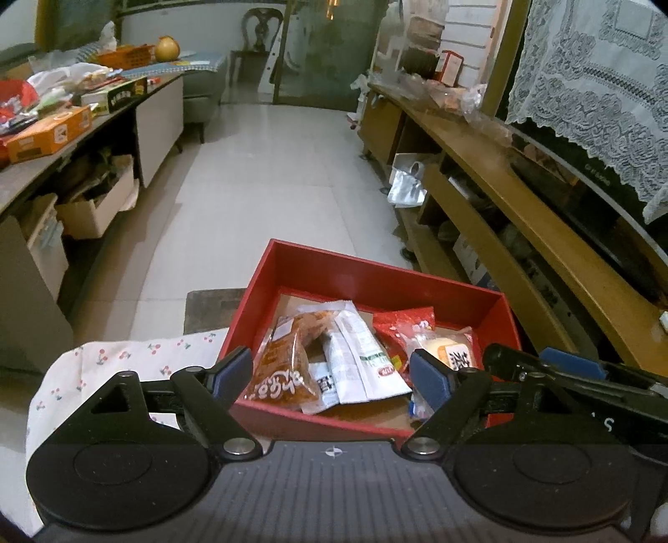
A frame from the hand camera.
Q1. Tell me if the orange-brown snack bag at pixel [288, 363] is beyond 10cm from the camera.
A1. yes

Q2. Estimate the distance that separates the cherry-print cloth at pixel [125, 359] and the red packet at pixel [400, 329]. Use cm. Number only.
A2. 29.4

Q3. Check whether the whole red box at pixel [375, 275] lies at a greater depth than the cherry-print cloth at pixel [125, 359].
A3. yes

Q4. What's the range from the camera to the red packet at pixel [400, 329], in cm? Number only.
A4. 32.7

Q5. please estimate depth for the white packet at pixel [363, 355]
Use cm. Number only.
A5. 29.6

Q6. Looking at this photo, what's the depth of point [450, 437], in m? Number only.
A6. 0.063

